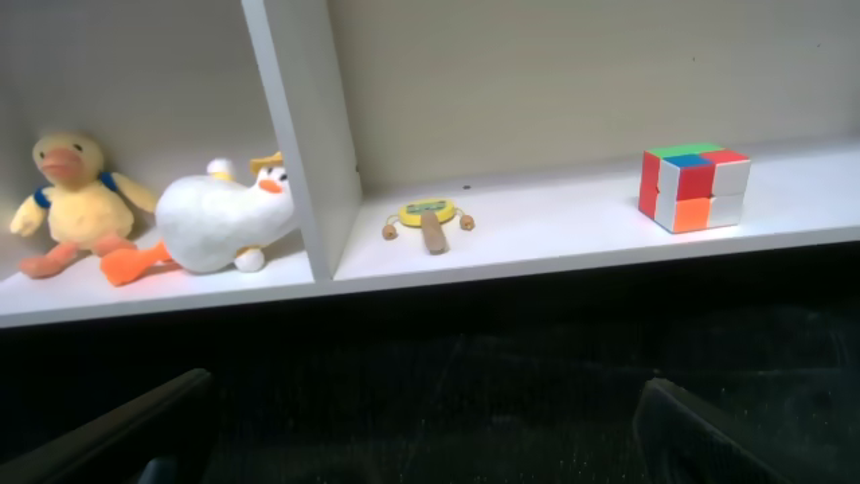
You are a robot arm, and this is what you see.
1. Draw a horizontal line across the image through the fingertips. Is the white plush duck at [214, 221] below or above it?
above
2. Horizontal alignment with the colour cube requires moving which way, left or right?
right
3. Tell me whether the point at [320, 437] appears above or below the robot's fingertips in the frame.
below
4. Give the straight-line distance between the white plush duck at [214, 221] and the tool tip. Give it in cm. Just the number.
27.8
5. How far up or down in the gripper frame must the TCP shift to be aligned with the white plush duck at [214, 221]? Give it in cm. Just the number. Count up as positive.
-6.3
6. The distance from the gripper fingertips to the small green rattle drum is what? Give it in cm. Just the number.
28.7
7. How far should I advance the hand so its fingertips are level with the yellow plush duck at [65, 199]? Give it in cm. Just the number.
28.1
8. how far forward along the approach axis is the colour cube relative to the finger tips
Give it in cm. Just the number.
23.6
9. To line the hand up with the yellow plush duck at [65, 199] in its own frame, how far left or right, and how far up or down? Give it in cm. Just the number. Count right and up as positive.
[-32.7, -7.3]
